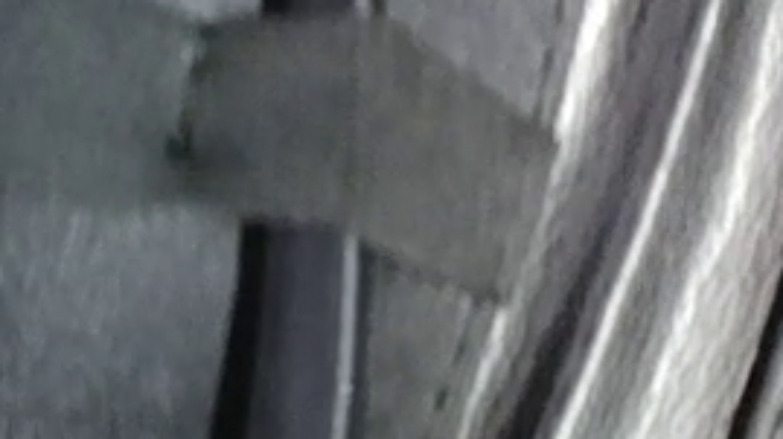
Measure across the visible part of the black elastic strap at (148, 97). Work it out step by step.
Actual size ≈ 1.7 cm
Edge pixels: (125, 206), (168, 10)
Apparent size = √((168 - 125)² + (206 - 10)²) = 201 px
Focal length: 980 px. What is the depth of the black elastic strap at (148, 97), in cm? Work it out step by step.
Distance from the camera = focal length × actual size / apparent size = 980 × 1.7 / 201 = 8.3 cm
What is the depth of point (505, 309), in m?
0.097
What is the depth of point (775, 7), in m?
0.094
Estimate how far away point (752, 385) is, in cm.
9.5
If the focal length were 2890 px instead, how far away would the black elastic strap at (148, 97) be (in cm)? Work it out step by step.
Distance from the camera = focal length × actual size / apparent size = 2890 × 1.7 / 201 = 24.4 cm
